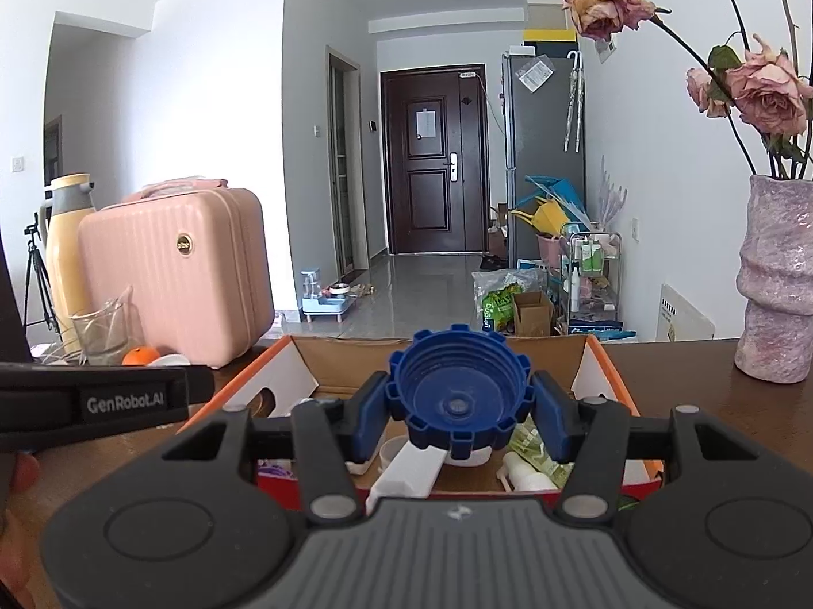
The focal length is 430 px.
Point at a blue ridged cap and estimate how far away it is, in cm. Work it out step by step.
Location: (459, 386)
Edge pixels: (388, 373), (528, 411)
Size in pixels = sqrt((528 - 388)**2 + (411 - 373)**2) = 145 px
Real size ~ 4.5 cm
Depth = focal length * real size / size in pixels = 430 * 4.5 / 145 = 13.3 cm
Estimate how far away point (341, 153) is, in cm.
373.2
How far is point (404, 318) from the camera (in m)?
2.95
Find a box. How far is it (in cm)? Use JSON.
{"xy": [357, 357], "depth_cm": 44.4}
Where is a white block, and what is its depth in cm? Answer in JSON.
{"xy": [411, 469], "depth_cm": 21.3}
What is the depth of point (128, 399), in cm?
9.5
